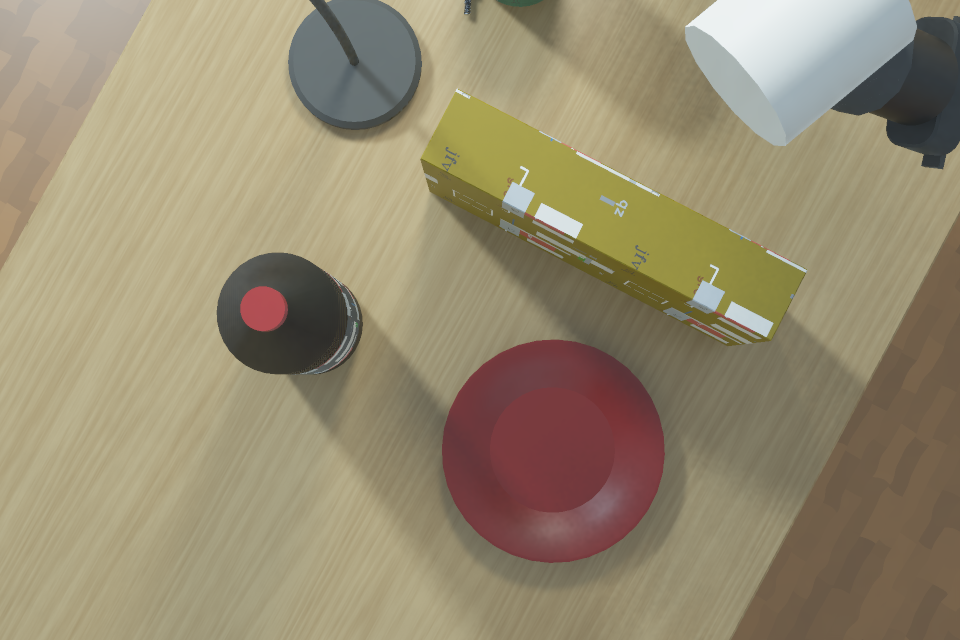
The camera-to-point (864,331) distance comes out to 1.38 metres.
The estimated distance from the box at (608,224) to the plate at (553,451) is 0.27 metres.
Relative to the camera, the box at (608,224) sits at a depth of 1.17 metres.
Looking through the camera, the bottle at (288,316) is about 1.09 metres away.
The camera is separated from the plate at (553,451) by 1.37 metres.
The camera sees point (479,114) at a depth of 1.18 metres.
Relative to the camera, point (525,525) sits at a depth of 1.37 metres.
